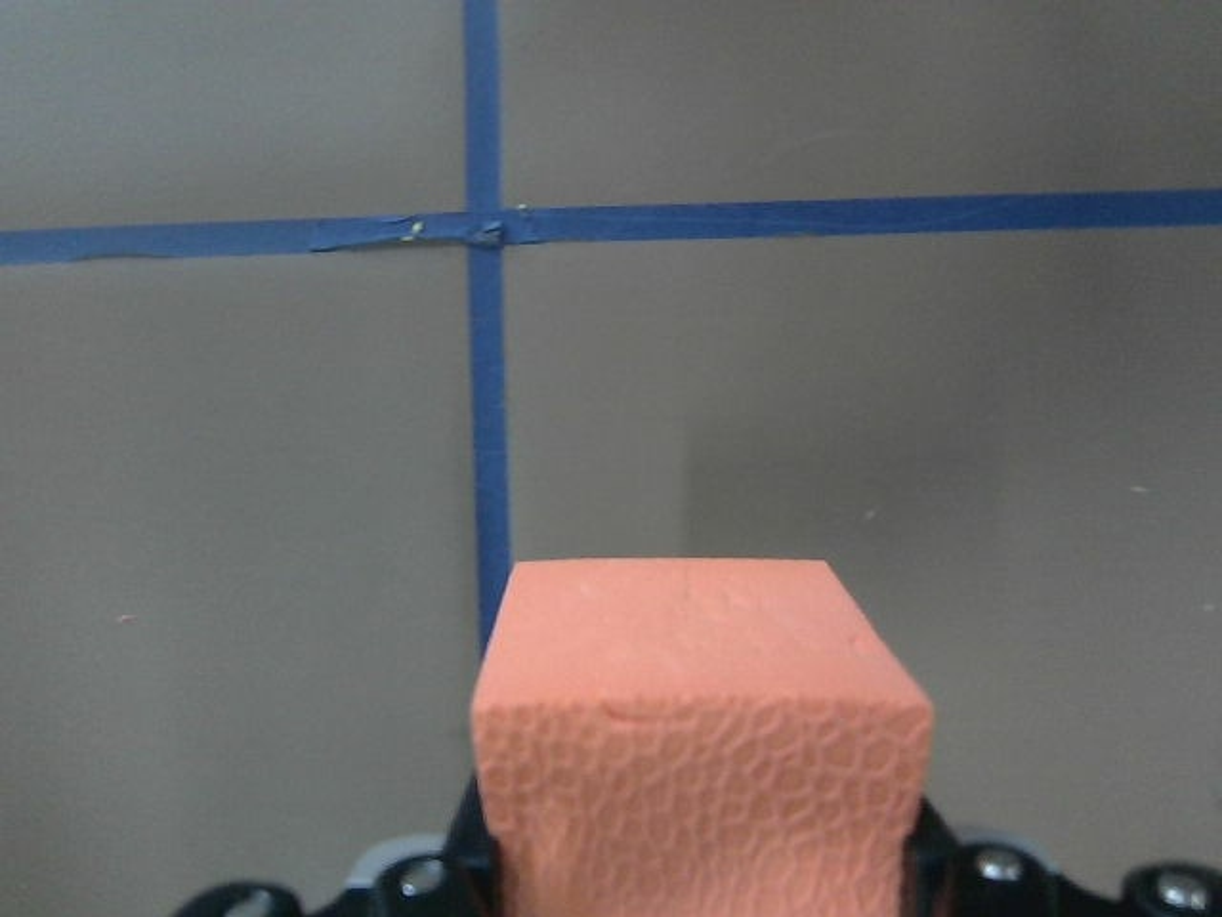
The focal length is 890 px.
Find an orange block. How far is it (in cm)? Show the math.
Pixel: (701, 730)
Edge pixels: (474, 738), (928, 738)
Span in the image = 928 − 474 = 454 px
Physical span ≈ 5.9 cm
Depth = focal length × physical span ÷ span in the image = 890 × 5.9 ÷ 454 = 11.6 cm
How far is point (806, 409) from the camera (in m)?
0.253
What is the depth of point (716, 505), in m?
0.255
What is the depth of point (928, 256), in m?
0.249
